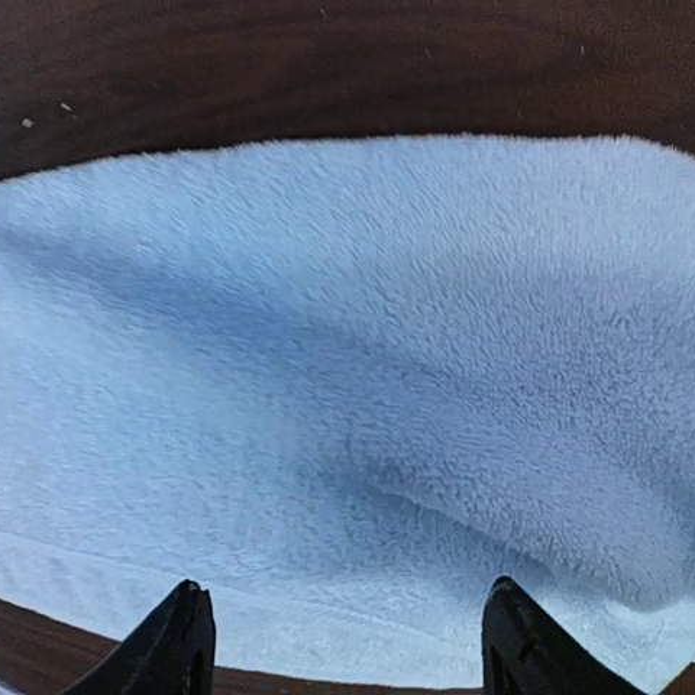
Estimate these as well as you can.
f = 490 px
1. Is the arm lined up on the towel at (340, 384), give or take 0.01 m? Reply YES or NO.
NO
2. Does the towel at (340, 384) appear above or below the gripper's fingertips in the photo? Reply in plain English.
The towel at (340, 384) appears above the gripper's fingertips in the photo.
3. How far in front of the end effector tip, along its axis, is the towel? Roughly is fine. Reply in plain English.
0.06 m more.
